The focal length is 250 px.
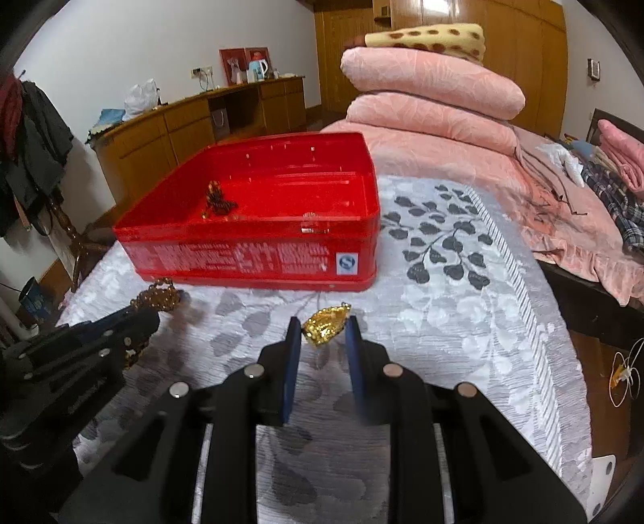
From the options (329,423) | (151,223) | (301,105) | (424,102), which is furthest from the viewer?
(301,105)

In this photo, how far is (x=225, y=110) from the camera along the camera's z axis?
1.54m

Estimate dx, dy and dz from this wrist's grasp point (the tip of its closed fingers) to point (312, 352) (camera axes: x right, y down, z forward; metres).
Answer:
(-0.009, 0.022, 0.029)

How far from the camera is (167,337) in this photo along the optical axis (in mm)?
167

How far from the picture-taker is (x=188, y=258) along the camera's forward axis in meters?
0.18

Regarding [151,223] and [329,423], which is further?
[151,223]

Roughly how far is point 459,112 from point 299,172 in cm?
65.5

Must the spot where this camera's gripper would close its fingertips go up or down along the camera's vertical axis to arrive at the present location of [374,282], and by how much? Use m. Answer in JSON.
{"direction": "up", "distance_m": 0.022}

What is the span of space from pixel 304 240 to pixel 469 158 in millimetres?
679

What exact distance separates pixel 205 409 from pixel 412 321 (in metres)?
0.15

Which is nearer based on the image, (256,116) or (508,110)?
(508,110)

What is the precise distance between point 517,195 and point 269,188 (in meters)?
0.63

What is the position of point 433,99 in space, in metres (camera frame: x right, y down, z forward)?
(0.366, -0.551, 0.633)

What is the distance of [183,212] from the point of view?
29.2 centimetres

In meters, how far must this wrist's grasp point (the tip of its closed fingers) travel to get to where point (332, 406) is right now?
0.05

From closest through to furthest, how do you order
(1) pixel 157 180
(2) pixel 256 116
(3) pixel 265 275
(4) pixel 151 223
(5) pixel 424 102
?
(3) pixel 265 275 → (4) pixel 151 223 → (5) pixel 424 102 → (1) pixel 157 180 → (2) pixel 256 116

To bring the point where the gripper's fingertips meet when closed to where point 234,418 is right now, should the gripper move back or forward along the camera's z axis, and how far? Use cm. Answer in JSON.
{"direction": "back", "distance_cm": 7.5}

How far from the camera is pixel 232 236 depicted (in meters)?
0.16

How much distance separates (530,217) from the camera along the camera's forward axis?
20.01 inches

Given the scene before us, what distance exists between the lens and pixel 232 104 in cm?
172.0

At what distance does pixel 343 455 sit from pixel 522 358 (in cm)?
14.5

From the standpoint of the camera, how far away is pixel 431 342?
15.5cm

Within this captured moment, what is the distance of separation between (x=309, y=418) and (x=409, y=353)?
77 millimetres

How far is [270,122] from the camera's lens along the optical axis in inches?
78.80

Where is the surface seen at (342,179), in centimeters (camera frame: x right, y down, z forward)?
(2.6, -12.2, 34.2)

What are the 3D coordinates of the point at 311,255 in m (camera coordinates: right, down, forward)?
(-0.008, -0.006, 0.171)
